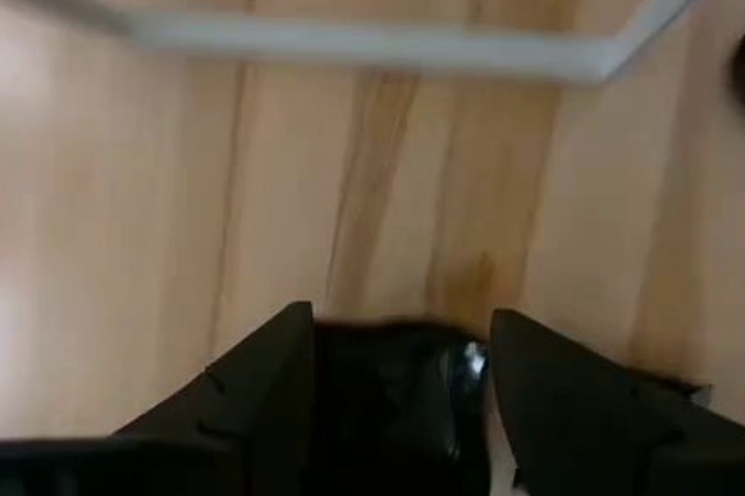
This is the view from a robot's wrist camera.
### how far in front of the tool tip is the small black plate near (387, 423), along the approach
~10.0 cm

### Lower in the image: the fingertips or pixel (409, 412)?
pixel (409, 412)

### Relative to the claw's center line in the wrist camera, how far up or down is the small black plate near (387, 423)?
10.3 cm down

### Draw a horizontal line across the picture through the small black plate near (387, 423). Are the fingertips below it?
no

